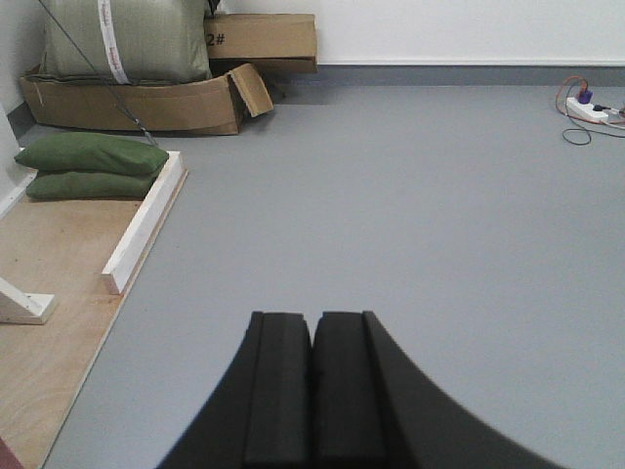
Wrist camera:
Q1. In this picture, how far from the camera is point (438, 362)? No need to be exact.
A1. 1.2 m

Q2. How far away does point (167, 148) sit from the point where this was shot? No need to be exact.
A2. 2.1 m

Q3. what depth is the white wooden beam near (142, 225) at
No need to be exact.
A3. 1.5 m

